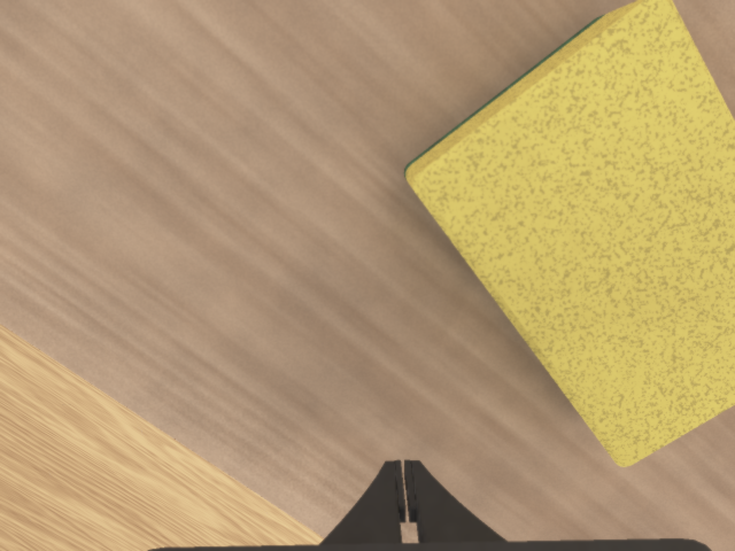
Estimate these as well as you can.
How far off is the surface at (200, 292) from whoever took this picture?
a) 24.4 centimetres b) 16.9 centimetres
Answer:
b
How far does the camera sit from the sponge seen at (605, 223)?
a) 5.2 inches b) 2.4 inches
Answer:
a
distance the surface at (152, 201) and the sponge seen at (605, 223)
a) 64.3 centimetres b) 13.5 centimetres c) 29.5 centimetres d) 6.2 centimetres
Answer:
b
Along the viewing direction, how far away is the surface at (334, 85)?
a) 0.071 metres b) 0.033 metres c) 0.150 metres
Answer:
c
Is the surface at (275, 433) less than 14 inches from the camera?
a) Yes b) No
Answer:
a
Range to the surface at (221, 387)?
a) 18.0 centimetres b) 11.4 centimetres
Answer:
a
